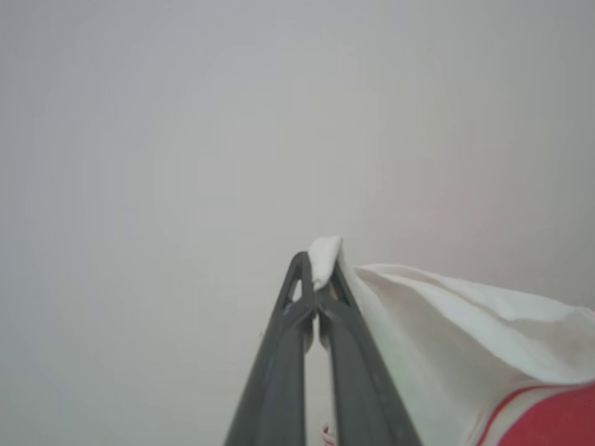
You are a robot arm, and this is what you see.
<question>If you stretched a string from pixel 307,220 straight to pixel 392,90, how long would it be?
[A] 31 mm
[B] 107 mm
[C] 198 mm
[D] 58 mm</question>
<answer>[C] 198 mm</answer>
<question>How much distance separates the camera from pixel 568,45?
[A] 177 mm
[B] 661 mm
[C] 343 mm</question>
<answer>[C] 343 mm</answer>
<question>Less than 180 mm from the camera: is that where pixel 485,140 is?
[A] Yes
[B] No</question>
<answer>[B] No</answer>
